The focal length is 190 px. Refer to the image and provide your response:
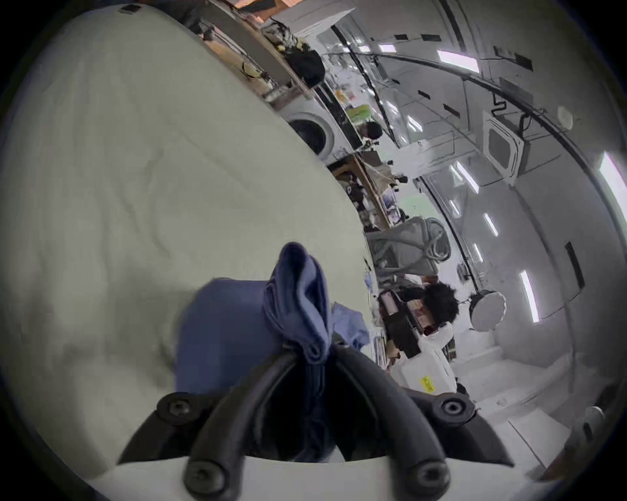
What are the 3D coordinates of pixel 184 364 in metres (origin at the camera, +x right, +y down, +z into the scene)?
(-0.133, 0.118, 0.138)

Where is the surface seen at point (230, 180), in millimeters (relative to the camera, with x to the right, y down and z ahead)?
(-153, -130, 307)

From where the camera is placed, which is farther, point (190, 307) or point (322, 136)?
point (322, 136)

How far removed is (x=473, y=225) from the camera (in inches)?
227.13

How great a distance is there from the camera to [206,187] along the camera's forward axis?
0.826ft

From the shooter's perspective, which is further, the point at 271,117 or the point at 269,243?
the point at 271,117

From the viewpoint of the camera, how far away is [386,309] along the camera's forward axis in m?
0.292

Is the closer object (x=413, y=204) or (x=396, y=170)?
(x=413, y=204)

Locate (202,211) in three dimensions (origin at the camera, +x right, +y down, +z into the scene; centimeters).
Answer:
(-16.1, -5.8, 23.6)

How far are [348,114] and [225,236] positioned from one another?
4.047 feet

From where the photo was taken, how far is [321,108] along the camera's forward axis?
95.0 cm

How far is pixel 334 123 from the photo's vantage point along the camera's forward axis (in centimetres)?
105.1

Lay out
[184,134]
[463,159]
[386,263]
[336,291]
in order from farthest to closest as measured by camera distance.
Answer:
[463,159] → [386,263] → [336,291] → [184,134]

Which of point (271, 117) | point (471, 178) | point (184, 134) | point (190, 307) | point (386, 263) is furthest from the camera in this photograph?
point (471, 178)

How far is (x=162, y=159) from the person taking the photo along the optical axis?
0.185 metres

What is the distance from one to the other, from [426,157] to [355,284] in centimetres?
699.5

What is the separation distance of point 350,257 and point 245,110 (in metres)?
0.679

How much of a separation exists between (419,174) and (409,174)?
454 mm

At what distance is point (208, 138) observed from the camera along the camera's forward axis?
27.8 centimetres

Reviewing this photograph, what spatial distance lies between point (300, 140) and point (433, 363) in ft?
3.213

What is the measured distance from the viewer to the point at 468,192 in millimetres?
5564

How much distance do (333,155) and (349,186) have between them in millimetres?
3352

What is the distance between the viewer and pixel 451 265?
6.489 m
